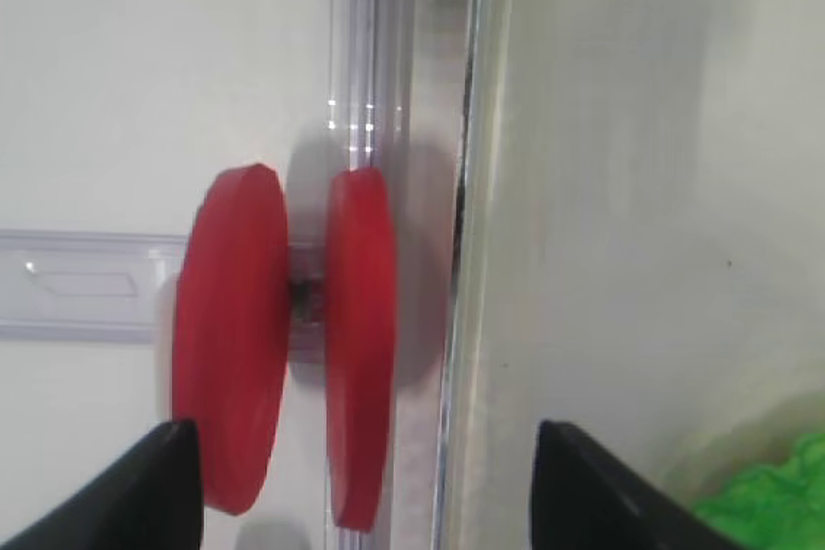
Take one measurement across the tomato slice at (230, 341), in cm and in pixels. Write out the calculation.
True size ≈ 7.2 cm
Edge pixels: (219, 507), (242, 168)
Size in pixels = √((242 - 219)² + (507 - 168)²) = 340 px
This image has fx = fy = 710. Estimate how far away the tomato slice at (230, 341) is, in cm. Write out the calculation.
Distance = focal length · true size / size in pixels = 710 · 7.2 / 340 = 15.0 cm
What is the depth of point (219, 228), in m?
0.140
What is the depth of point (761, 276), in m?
0.201
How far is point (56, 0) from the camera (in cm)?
19.9
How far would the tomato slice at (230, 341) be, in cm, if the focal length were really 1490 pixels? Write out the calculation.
Distance = focal length · true size / size in pixels = 1490 · 7.2 / 340 = 31.6 cm
